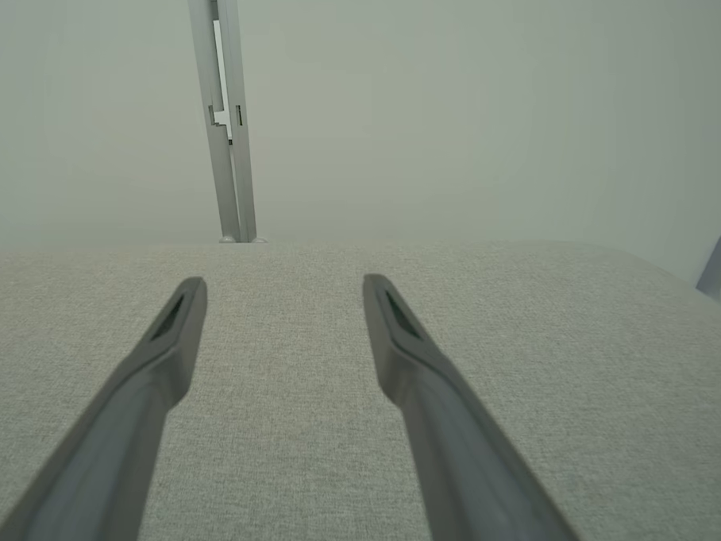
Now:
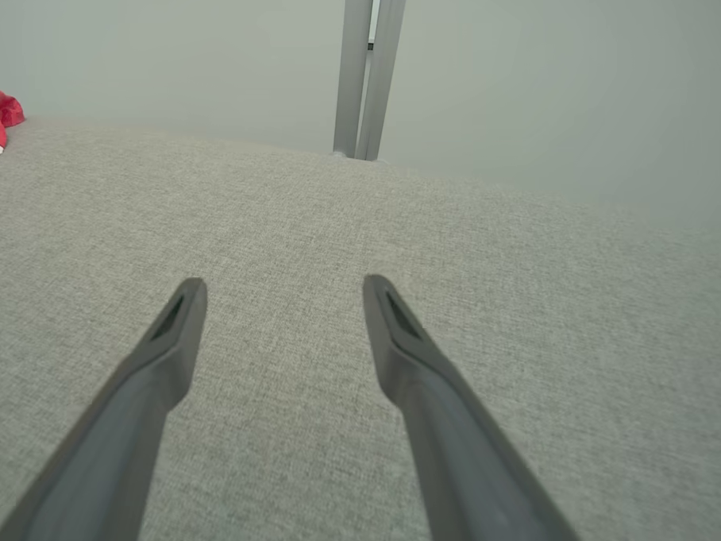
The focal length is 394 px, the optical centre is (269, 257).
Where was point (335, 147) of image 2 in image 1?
[224, 235]
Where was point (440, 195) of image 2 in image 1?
[272, 258]
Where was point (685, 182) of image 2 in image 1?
[459, 216]
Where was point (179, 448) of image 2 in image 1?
hidden
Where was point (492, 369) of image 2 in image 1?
[282, 339]
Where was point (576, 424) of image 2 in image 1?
[318, 354]
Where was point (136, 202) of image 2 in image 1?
[74, 297]
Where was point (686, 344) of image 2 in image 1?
hidden
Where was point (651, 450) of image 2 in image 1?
[352, 357]
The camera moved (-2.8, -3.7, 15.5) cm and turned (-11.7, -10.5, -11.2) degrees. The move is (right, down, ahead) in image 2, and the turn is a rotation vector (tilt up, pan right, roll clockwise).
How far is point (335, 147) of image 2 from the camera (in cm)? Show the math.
Match in image 1: (224, 235)
Lens distortion: small
With the camera's turn undone = (224, 235) rotated by (11.7, 10.5, 11.2) degrees = (309, 151)
Parallax in x = 309 - 335 = -26 px
Pixels from centre = 309 - 269 = 40 px
Depth = (focal length * move right - pixels from centre * move ahead) / parallax = (394 * (-2.8) - 40 * 15.5) / (-26) = (-1103.2 - 620) / (-26) = -1723.2 / (-26) = 66.3 cm
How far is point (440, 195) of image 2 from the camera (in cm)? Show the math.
Match in image 1: (272, 258)
Lens distortion: small
With the camera's turn undone = (272, 258) rotated by (11.7, 10.5, 11.2) degrees = (354, 184)
Parallax in x = 354 - 440 = -86 px
Pixels from centre = 354 - 269 = 85 px
Depth = (focal length * move right - pixels from centre * move ahead) / parallax = (394 * (-2.8) - 85 * 15.5) / (-86) = (-1103.2 - 1317.5) / (-86) = -2420.7 / (-86) = 28.1 cm
